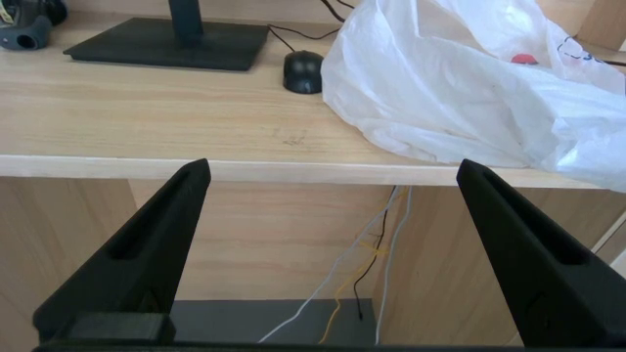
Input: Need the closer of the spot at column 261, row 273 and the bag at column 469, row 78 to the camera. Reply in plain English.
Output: From the camera's viewpoint, the closer of the spot at column 261, row 273 and the bag at column 469, row 78 is the bag at column 469, row 78.
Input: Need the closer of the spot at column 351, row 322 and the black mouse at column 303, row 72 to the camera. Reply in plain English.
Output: From the camera's viewpoint, the closer of the spot at column 351, row 322 and the black mouse at column 303, row 72 is the black mouse at column 303, row 72.
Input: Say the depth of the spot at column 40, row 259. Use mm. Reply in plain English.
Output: The spot at column 40, row 259 is at a depth of 557 millimeters.
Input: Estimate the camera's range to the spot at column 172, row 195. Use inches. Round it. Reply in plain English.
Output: The spot at column 172, row 195 is at a depth of 4 inches.
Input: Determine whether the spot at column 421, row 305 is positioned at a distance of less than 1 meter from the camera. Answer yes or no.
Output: yes
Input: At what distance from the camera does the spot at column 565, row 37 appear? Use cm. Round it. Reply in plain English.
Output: From the viewpoint of this photo, the spot at column 565, row 37 is 36 centimeters away.
